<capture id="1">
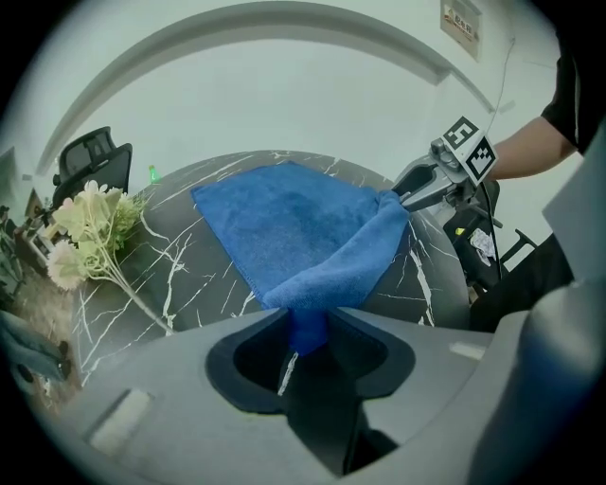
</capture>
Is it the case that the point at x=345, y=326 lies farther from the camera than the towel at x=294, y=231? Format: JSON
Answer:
{"value": false}
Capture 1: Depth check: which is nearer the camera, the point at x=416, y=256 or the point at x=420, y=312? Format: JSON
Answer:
{"value": "point at x=420, y=312"}
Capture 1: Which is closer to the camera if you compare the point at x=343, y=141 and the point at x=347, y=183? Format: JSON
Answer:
{"value": "point at x=347, y=183"}
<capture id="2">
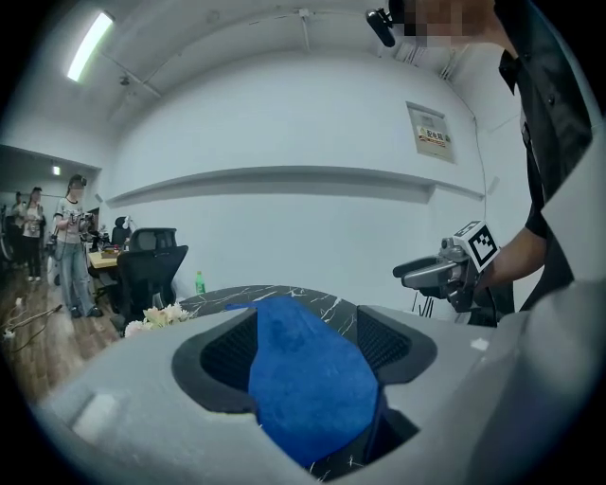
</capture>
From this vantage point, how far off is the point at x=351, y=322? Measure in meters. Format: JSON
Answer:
{"value_m": 0.462}
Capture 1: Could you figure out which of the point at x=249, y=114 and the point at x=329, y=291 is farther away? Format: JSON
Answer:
{"value": "point at x=249, y=114"}
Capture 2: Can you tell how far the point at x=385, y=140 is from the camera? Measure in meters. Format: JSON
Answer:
{"value_m": 0.835}
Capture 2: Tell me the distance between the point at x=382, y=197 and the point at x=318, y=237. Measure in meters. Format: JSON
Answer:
{"value_m": 0.594}
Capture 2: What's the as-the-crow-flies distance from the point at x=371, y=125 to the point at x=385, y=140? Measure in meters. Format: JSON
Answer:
{"value_m": 0.158}
